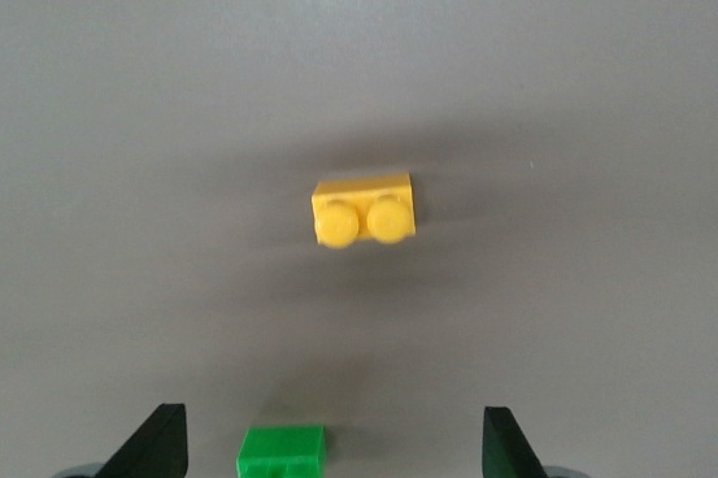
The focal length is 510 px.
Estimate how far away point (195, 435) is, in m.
0.415
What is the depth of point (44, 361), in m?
0.393
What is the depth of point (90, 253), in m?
0.363
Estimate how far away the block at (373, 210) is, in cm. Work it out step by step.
Real span ≈ 6.0 cm
Edges: (314, 216), (412, 207)
Span in pixels = √((412 - 314)² + (216 - 207)²) = 98 px
Depth = focal length · real span / span in pixels = 510 · 6.0 / 98 = 31.2 cm
